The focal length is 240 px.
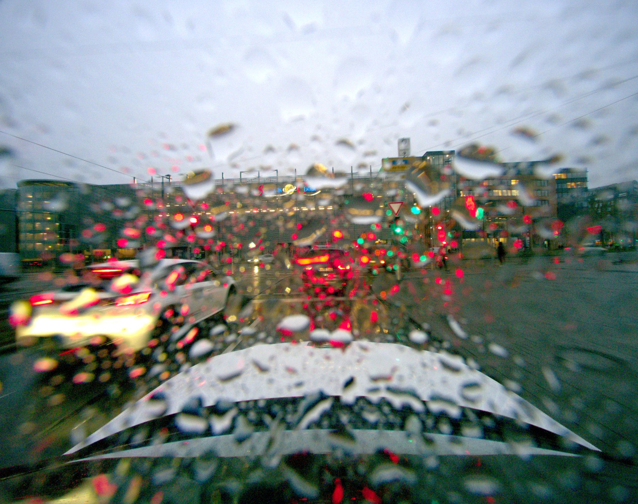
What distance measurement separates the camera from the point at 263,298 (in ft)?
25.7

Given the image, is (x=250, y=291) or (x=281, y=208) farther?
(x=281, y=208)

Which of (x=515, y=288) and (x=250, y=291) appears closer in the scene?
(x=515, y=288)

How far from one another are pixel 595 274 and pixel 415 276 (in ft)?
23.7

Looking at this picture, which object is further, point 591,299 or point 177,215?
point 177,215

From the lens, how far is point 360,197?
1254 cm

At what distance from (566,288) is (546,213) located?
302 feet

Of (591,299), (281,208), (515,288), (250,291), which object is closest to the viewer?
(591,299)

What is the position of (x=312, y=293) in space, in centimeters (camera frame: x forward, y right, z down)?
(809, -38, 145)

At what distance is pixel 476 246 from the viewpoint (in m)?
71.3

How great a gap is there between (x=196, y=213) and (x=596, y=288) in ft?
49.4

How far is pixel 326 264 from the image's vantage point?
26.7ft

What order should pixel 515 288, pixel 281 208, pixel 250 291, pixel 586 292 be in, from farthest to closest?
pixel 281 208
pixel 250 291
pixel 515 288
pixel 586 292

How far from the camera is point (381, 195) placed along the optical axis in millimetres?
12338

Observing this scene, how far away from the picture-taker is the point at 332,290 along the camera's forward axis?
8005 millimetres

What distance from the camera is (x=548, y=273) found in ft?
36.5

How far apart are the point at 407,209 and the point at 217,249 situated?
120 feet

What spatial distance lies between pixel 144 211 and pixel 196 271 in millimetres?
84823

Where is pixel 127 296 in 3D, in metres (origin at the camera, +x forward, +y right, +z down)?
(3.32, -2.72, 0.63)

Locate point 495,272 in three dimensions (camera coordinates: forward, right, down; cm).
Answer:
(1297, 935, 117)

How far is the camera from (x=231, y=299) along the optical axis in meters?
6.16

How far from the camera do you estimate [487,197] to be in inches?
2810

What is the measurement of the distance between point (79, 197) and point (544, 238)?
14042cm
